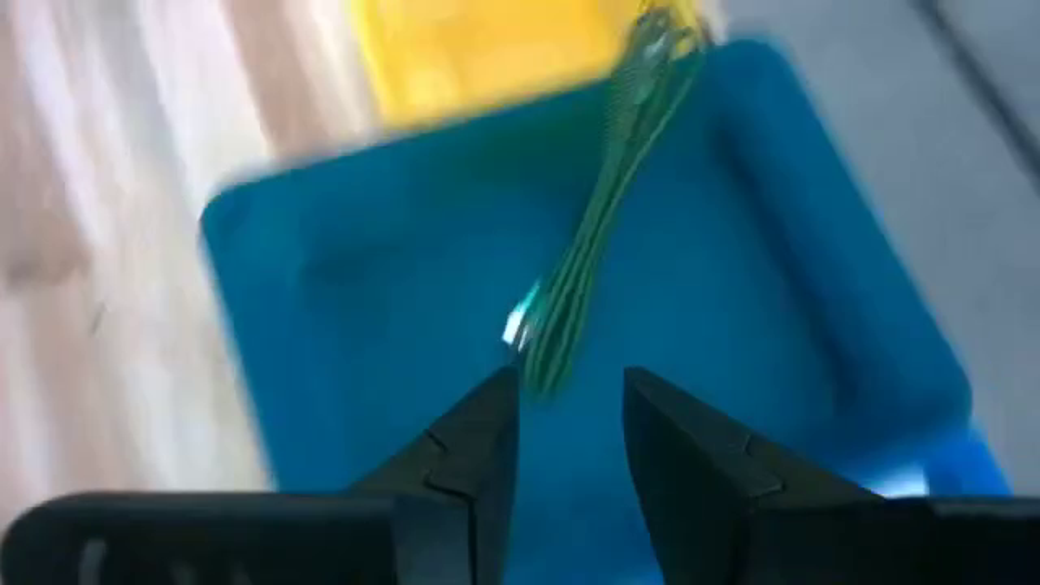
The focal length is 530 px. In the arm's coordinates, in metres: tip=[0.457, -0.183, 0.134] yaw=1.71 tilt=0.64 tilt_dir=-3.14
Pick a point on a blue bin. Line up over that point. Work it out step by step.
Blue bin: pixel (325, 309)
Spot straight below the gripper: (513, 418)
Error right in the picture ≈ -0.090 m
Error up in the picture ≈ 0.049 m
Picture right, in the arm's axes = (cos(yaw), sin(yaw)) = (cos(1.71), sin(1.71)) = (-0.139, 0.990)
Picture up, in the arm's axes = (-sin(yaw), cos(yaw)) = (-0.990, -0.139)
Move = error right * picture right + error up * picture up = -0.090 * (-0.139, 0.990) + 0.049 * (-0.990, -0.139) = (-0.036, -0.096) m
New position = tip + move = (0.457, -0.183) + (-0.036, -0.096) = (0.421, -0.279) m
Distance to move = sqrt((-0.036)^2 + (-0.096)^2) = 0.103 m
Lined up before moving (within 0.02 m)? 0.103 >= 0.02, so no
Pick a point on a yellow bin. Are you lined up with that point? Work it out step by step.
Yellow bin: pixel (488, 49)
Spot straight below the gripper: (513, 418)
Error right in the picture ≈ -0.016 m
Error up in the picture ≈ 0.194 m
Picture right, in the arm's axes = (cos(yaw), sin(yaw)) = (cos(1.71), sin(1.71)) = (-0.139, 0.990)
Picture up, in the arm's axes = (-sin(yaw), cos(yaw)) = (-0.990, -0.139)
Move = error right * picture right + error up * picture up = -0.016 * (-0.139, 0.990) + 0.194 * (-0.990, -0.139) = (-0.190, -0.043) m
New position = tip + move = (0.457, -0.183) + (-0.190, -0.043) = (0.267, -0.226) m
Distance to move = sqrt((-0.190)^2 + (-0.043)^2) = 0.195 m
Lined up (within 0.02 m)? 0.195 >= 0.02, so no
